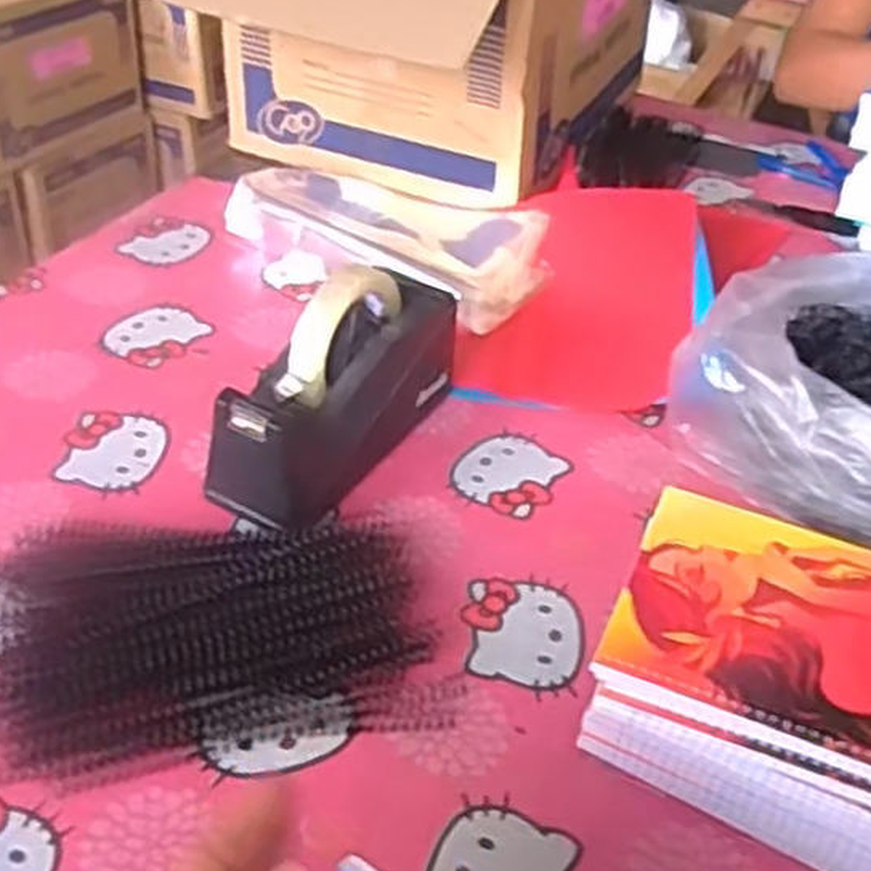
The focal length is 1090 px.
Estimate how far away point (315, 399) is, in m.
0.695
